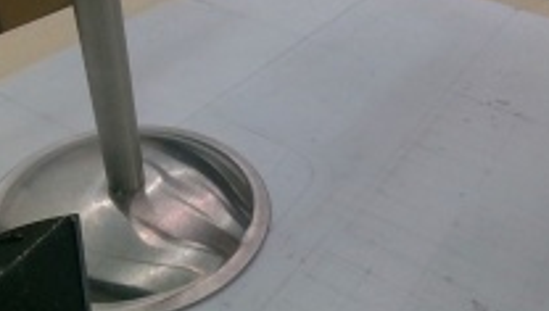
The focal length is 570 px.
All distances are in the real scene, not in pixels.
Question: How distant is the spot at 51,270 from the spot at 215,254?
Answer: about 20.9 cm

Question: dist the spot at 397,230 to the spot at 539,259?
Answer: about 7.7 cm

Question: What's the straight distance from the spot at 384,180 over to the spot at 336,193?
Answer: about 3.2 cm

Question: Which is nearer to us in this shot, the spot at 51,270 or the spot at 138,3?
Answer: the spot at 51,270

